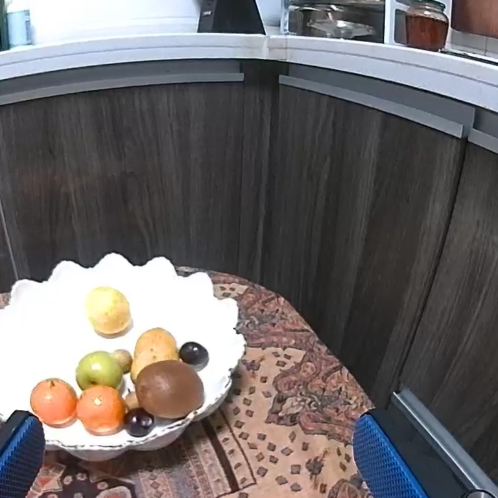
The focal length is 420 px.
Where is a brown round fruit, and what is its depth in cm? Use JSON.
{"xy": [170, 388], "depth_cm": 36.2}
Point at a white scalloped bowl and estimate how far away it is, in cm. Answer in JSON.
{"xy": [6, 350], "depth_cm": 42.8}
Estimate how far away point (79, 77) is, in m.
0.522
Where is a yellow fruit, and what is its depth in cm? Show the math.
Position in the image: (108, 309)
Opposite edges: (103, 286), (112, 336)
Apparent size = sqrt((112 - 103)^2 + (336 - 286)^2) = 51 px
Real size ≈ 5.9 cm
Distance = focal length * real size / apparent size = 420 * 5.9 / 51 = 48.6 cm
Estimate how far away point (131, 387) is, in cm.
41.7
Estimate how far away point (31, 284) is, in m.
0.483
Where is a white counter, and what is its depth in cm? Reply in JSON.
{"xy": [123, 59], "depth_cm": 51.3}
